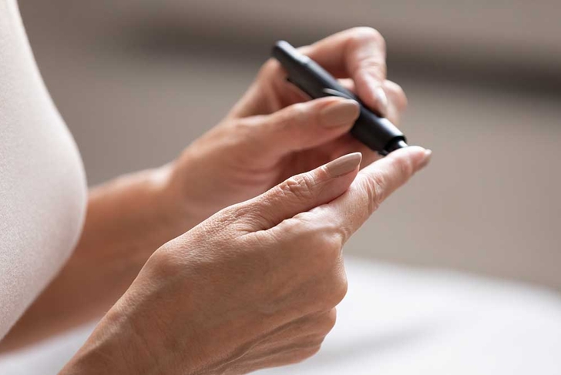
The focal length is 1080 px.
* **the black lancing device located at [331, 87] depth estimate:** 59.3 centimeters
